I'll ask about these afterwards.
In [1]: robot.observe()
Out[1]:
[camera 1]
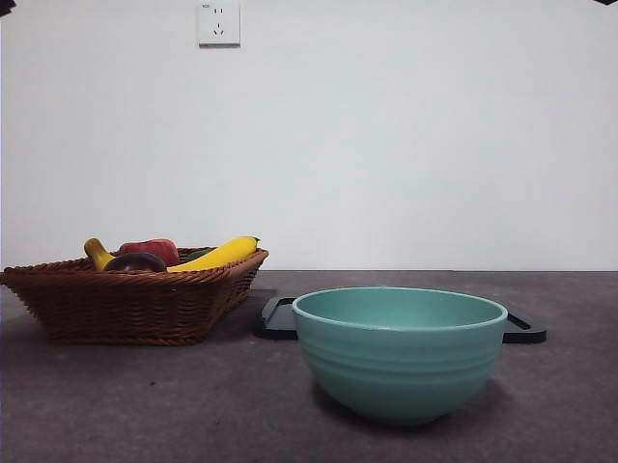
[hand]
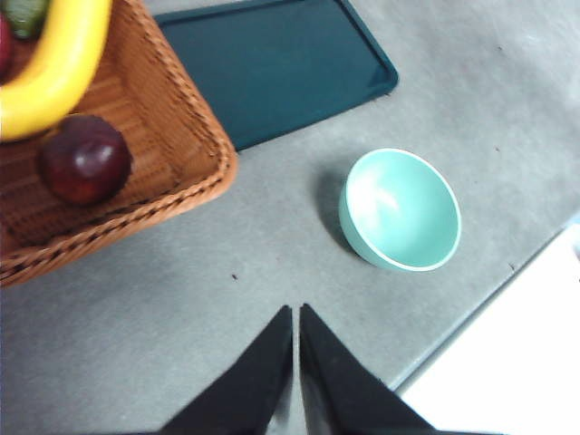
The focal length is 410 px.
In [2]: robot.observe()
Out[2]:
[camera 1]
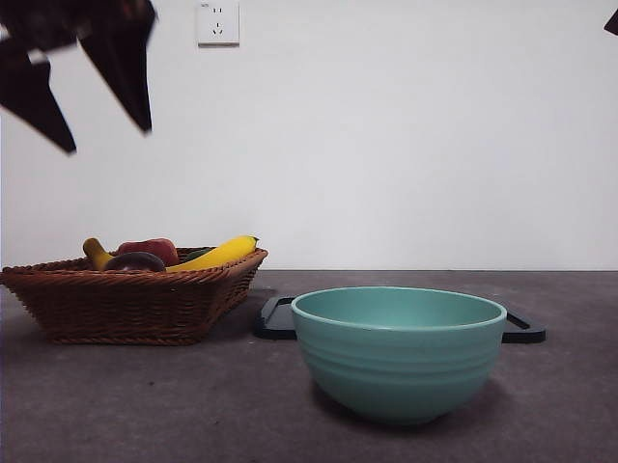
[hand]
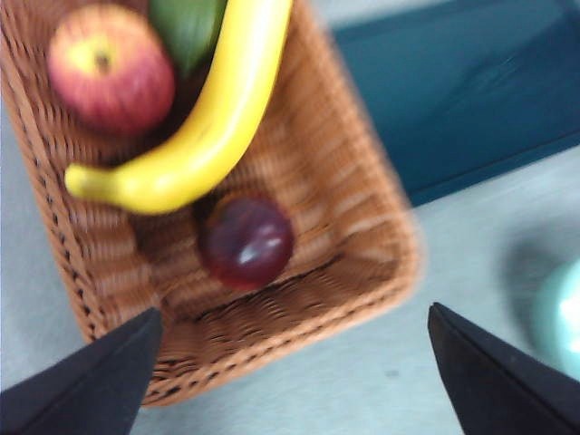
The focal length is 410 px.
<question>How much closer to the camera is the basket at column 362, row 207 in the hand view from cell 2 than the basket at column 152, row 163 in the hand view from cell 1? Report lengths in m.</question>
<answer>0.083 m</answer>
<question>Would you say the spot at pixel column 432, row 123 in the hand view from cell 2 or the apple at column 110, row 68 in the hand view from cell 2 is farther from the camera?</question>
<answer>the spot at pixel column 432, row 123 in the hand view from cell 2</answer>
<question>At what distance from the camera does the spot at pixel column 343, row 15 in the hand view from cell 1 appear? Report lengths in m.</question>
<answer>around 0.521 m</answer>
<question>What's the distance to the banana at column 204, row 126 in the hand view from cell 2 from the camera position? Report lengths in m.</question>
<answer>around 0.259 m</answer>
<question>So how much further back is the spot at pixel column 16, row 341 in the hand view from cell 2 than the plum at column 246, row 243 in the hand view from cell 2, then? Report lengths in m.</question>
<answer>around 0.038 m</answer>
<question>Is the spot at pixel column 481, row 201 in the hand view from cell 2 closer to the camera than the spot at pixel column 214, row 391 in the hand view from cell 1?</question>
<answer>nope</answer>
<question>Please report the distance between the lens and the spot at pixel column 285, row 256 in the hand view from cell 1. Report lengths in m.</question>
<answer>around 0.375 m</answer>
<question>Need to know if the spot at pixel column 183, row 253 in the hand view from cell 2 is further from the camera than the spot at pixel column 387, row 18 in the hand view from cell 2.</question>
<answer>nope</answer>
